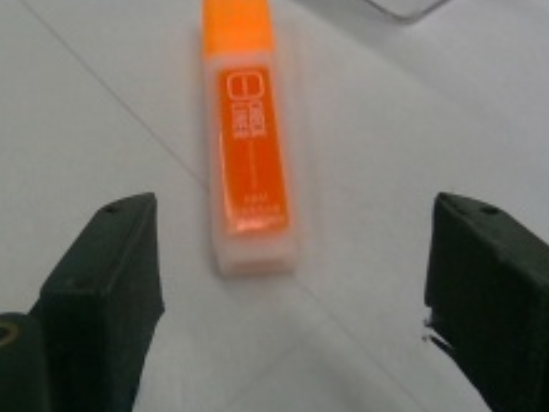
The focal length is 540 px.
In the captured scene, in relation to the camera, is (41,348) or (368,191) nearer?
(41,348)

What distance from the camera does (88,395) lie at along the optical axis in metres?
0.071

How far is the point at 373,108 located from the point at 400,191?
0.037 meters

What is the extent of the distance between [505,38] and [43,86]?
185 mm

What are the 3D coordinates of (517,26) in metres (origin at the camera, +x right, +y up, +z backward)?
(0.098, 0.073, -0.224)

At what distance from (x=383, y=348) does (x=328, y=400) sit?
2.1 cm

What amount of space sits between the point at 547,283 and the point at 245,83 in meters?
0.134

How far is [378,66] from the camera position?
0.698 ft

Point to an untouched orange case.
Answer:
(250, 131)

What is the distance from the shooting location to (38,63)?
220mm

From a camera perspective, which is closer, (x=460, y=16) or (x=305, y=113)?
(x=305, y=113)

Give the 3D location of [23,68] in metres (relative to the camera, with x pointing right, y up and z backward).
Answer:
(-0.104, 0.057, -0.218)

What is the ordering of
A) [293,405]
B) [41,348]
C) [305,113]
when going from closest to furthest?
[41,348], [293,405], [305,113]

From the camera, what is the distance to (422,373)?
15.0 cm

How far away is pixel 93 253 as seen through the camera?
0.251 feet

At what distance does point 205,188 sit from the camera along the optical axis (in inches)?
7.25

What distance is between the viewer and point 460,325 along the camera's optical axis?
0.088 metres

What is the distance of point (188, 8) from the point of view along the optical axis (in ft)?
0.771
